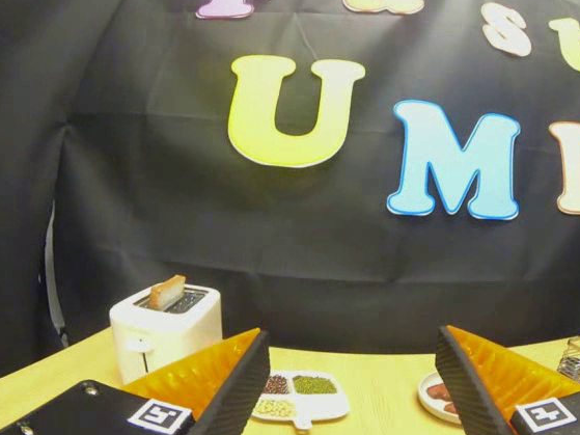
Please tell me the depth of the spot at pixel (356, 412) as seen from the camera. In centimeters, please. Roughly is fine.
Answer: 40 cm
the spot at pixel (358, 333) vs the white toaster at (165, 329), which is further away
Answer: the spot at pixel (358, 333)
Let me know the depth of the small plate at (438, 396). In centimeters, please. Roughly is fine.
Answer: 41 cm
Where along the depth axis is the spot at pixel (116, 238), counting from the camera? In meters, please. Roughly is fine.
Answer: 0.77 m
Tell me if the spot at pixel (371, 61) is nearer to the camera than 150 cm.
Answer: yes
